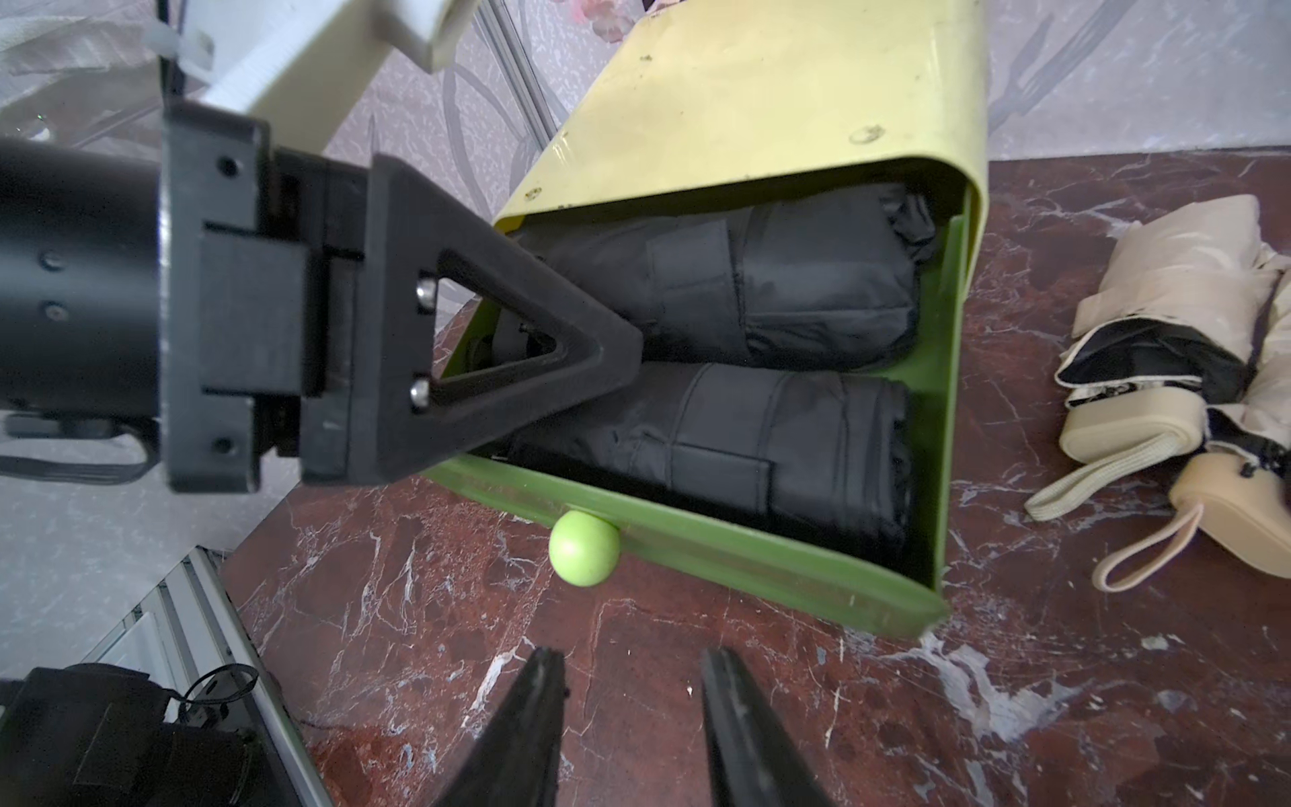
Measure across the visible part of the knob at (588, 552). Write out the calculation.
Physical span ~ 2.3 cm
Endpoints: (550, 533), (615, 566)
Apparent span = sqrt((615 - 550)**2 + (566 - 533)**2) = 73 px
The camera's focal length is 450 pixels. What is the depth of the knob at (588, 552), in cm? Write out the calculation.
Depth = focal length * physical span / apparent span = 450 * 2.3 / 73 = 14.2 cm
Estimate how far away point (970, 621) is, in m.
0.241
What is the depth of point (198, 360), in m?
0.079
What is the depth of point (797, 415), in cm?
13.2
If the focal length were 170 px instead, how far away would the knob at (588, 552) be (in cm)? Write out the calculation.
Depth = focal length * physical span / apparent span = 170 * 2.3 / 73 = 5.4 cm
